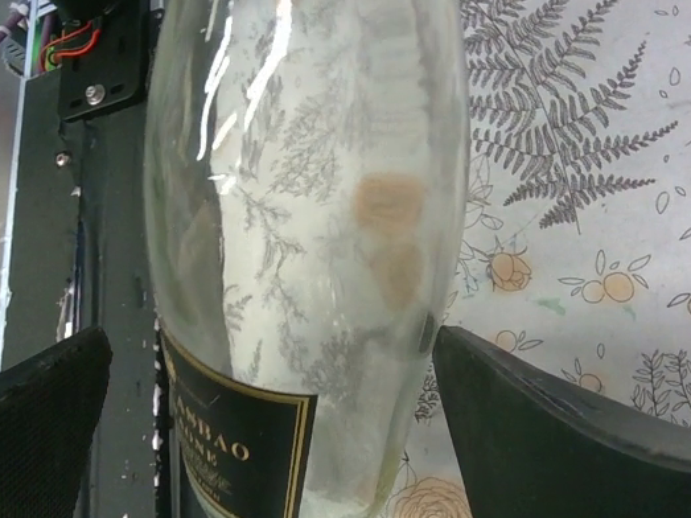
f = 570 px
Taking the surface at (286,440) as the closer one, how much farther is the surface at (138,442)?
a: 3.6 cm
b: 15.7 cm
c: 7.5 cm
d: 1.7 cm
b
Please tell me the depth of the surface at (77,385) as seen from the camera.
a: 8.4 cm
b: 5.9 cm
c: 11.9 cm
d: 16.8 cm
c
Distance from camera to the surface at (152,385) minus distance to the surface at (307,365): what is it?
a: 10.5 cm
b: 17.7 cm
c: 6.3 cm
b
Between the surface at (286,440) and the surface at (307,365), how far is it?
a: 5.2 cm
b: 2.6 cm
b
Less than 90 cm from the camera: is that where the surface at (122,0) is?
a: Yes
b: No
a
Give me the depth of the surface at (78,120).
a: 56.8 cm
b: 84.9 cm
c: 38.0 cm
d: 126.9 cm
c
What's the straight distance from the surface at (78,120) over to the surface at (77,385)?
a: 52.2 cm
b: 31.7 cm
b
